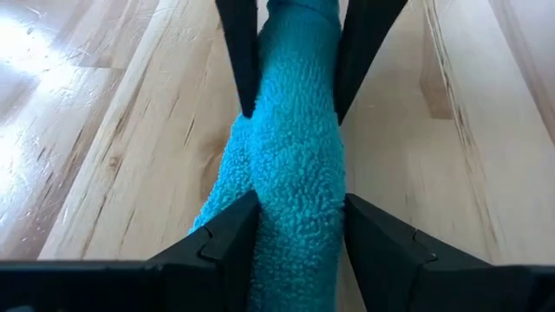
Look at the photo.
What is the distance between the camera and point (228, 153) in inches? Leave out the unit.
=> 4.4
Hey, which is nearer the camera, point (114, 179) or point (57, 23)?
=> point (114, 179)
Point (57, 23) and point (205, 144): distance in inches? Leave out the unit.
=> 5.1
